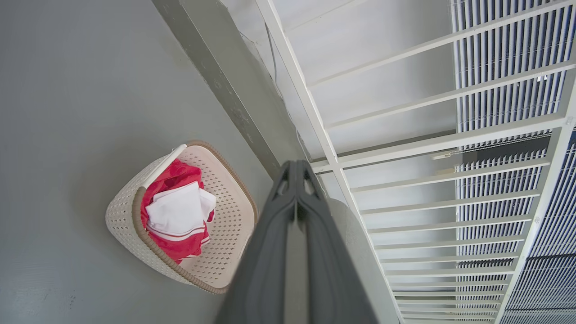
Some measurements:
Tell me which of the point at <124, 83> and the basket @ <121, 216> is more distant from the lens.
=> point at <124, 83>
The point at <101, 76> farther than the point at <69, 209> by, in centimeters? Leave out the unit.
=> 8.4
Am I right that the point at <368, 154> is closer to the camera than the point at <416, 195>, or not?
=> yes
What depth would a depth sensor at the camera report for the point at <501, 18>, in centimeters? Leave out the unit.
=> 55.7
What's the depth to the point at <440, 226>, in centimeters? Leave out the unit.
=> 112.3
How far is the basket @ <121, 216> from the point at <440, 226>, in centimeters? Leave out the unit.
=> 134.9
Between the point at <416, 195> and the point at <124, 83>, how far is it, in centimeters? Leave out the unit.
=> 127.7
Give me the direct distance from the point at <69, 209> to the point at <101, 76>. Use centimeters. Leave out the unit.
=> 26.0
